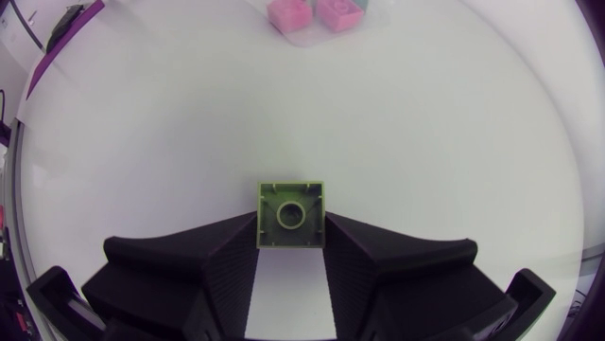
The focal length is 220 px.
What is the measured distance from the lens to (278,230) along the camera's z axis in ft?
0.329

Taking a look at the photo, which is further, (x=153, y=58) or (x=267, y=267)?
(x=153, y=58)

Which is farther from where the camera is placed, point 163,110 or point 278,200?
point 163,110

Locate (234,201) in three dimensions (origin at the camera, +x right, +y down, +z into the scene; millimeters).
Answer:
(-37, 26, 129)

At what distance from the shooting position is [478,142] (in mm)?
146

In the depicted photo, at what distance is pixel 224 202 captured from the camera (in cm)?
12.9

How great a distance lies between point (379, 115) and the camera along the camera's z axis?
15.2 cm

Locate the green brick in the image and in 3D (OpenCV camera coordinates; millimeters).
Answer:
(290, 213), at (-2, 26, 103)

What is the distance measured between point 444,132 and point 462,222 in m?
0.075

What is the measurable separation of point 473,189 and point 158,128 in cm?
26.2

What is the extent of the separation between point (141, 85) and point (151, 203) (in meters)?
0.122

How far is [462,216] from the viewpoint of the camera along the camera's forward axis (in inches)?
4.86

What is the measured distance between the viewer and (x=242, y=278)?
70 mm

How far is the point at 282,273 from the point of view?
114mm

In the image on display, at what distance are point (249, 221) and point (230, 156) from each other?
2.64 inches

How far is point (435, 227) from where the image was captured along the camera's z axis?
0.121 metres

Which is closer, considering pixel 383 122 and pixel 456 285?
pixel 456 285

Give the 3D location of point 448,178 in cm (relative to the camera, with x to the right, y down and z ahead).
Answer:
(11.9, 1.5, 13.4)
